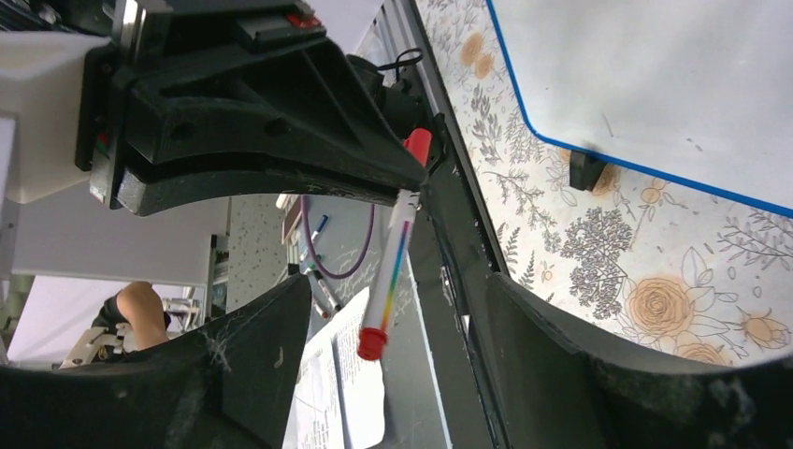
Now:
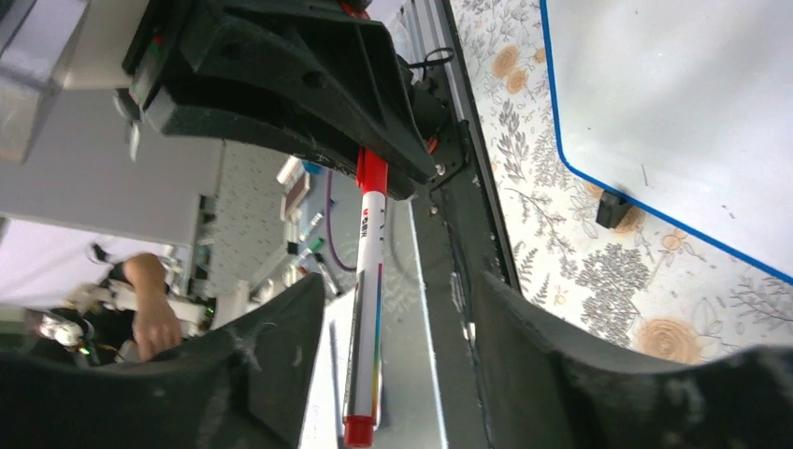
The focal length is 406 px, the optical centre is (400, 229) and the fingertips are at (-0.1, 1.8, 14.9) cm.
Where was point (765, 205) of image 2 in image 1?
[729, 128]
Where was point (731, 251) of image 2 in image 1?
[710, 189]
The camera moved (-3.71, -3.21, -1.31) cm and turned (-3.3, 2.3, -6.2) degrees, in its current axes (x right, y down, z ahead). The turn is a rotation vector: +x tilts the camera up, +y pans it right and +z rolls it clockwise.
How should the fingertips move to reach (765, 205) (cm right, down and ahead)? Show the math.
In image 1: (729, 128)
Lens distortion: small
Without the rotation = (729, 128) rotated by (3.3, -2.3, 6.2) degrees = (717, 141)
Disparity in y = 141 - 205 = -64 px
Pixels from centre = 141 - 229 = -88 px
Depth = (focal length · move down - pixels from centre · move ahead) / disparity = (406 · (-3.21) - (-88) · (-1.31)) / (-64) = (-1303.26 - 115.28) / (-64) = -1418.54 / (-64) = 22.2 cm
Right of the camera ≈ 20.3 cm
Down from the camera ≈ -1.3 cm
From the fingertips = (right, down, depth) - fingertips = (20.3, -1.3, 22.2) - (-0.1, 1.8, 14.9) = (20.4, -3.1, 7.3) cm
If I closed now, would that point be between the fingertips? no
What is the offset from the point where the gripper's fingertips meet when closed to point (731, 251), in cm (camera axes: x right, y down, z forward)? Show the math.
In image 1: (710, 189)
Lens distortion: small
Without the rotation = (710, 189) rotated by (3.3, -2.3, 6.2) degrees = (690, 199)
Disparity in y = 199 - 251 = -52 px
Pixels from centre = 199 - 229 = -30 px
Depth = (focal length · move down - pixels from centre · move ahead) / disparity = (406 · (-3.21) - (-30) · (-1.31)) / (-52) = (-1303.26 - 39.3) / (-52) = -1342.56 / (-52) = 25.8 cm
Right of the camera ≈ 21.4 cm
Down from the camera ≈ 1.4 cm
From the fingertips = (right, down, depth) - fingertips = (21.4, 1.4, 25.8) - (-0.1, 1.8, 14.9) = (21.5, -0.4, 10.9) cm
If I closed now, would that point be between the fingertips? no
